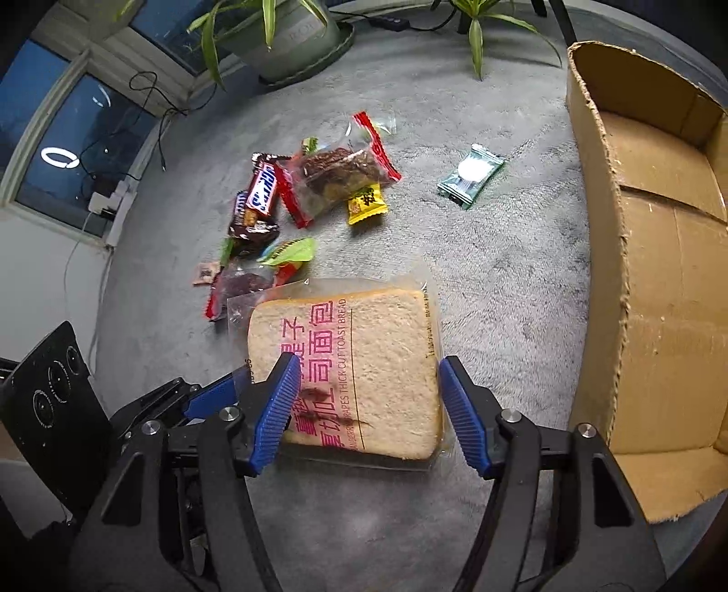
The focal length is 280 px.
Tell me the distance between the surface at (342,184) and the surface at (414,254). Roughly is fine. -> 7 centimeters
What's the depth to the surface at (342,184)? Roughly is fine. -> 18 centimeters
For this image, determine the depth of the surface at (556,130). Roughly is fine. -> 14 centimeters
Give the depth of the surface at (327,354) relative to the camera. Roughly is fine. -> 13 centimeters
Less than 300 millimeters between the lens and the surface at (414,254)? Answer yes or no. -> yes
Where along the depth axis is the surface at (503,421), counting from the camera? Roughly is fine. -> 7 centimeters
